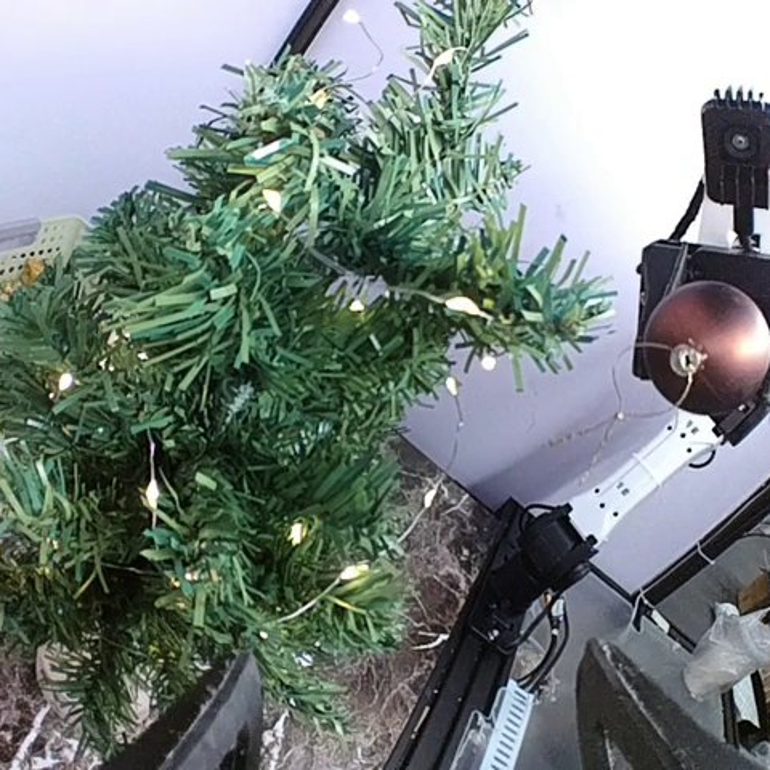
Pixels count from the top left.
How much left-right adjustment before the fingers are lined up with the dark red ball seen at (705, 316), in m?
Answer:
The horizontal offset in the image from the tool tip to the dark red ball seen at (705, 316) is 0.096 meters to the right.
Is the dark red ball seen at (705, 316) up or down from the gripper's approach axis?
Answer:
In the end effector's frame, the vertical direction toward the dark red ball seen at (705, 316) is up.
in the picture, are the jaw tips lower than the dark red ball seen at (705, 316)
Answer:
Yes.
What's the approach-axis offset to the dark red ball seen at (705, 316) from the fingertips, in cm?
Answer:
Moving straight along its axis, the tool tip reaches the level of the dark red ball seen at (705, 316) after 9.7 centimeters.
